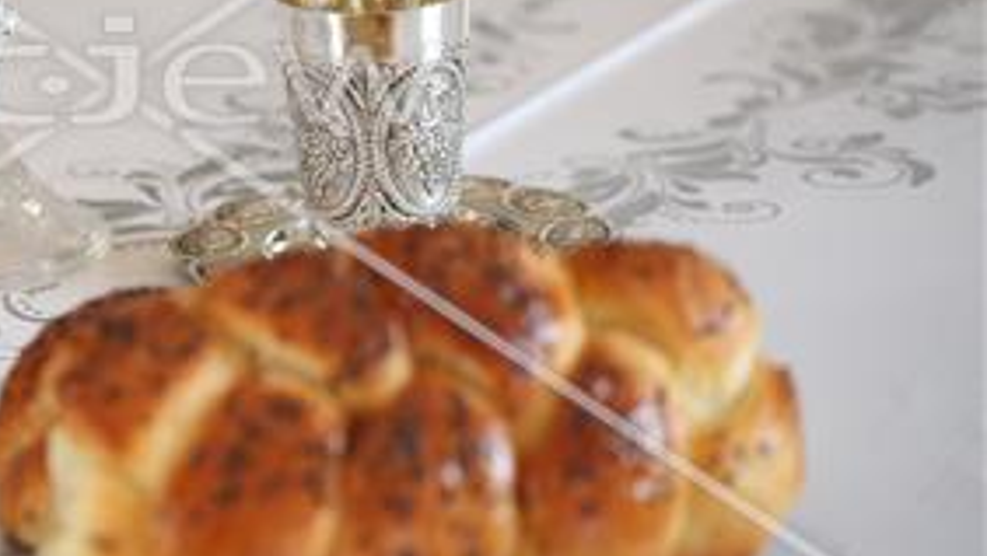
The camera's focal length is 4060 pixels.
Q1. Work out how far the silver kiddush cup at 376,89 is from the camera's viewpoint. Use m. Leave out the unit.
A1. 1.220

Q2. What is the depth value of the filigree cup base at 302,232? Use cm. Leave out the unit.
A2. 124.8

